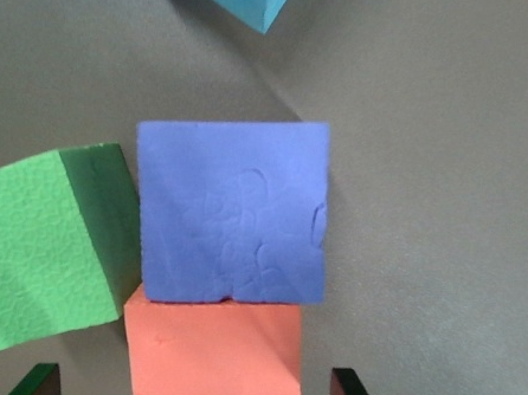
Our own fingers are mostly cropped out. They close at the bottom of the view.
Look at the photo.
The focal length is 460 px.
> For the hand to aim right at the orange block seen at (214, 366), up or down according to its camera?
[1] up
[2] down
[1]
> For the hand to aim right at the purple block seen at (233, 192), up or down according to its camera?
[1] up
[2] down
[1]
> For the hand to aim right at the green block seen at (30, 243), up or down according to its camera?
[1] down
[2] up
[2]
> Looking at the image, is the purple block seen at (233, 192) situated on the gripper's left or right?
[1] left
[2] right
[2]
